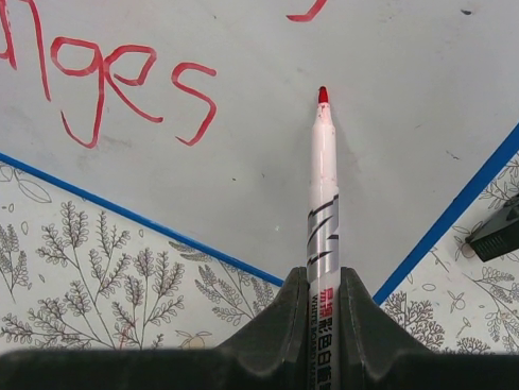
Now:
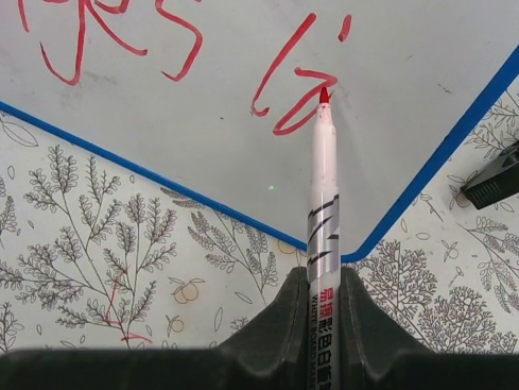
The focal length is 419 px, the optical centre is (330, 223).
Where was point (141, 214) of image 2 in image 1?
[149, 267]
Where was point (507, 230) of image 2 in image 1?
[514, 280]
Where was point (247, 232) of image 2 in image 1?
[254, 284]
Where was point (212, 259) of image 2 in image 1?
[219, 312]
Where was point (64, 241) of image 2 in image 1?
[73, 295]
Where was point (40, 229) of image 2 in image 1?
[51, 282]
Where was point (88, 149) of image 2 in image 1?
[99, 205]
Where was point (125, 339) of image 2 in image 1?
out of view
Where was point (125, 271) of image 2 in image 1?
[133, 324]
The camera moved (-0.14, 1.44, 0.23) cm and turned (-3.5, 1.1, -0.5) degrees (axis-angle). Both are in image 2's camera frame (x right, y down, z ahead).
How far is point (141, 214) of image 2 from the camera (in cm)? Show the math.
Match in image 1: (149, 267)
Lens distortion: small
With the camera's turn undone = (149, 267) rotated by (3.5, -1.1, 0.5) degrees = (140, 240)
Shift in y = 240 - 214 = 26 px
Pixels from centre = 240 - 223 = 17 px
Depth = (focal length * move down - pixels from centre * move ahead) / shift = (419 * 1.44 - 17 * 0.23) / 26 = (603.36 - 3.91) / 26 = 599.45 / 26 = 23.1 cm
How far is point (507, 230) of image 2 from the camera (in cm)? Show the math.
Match in image 1: (514, 280)
Lens distortion: small
With the camera's turn undone = (514, 280) rotated by (3.5, -1.1, 0.5) degrees = (503, 255)
Shift in y = 255 - 230 = 25 px
Pixels from centre = 255 - 223 = 32 px
Depth = (focal length * move down - pixels from centre * move ahead) / shift = (419 * 1.44 - 32 * 0.23) / 25 = (603.36 - 7.36) / 25 = 596 / 25 = 23.8 cm
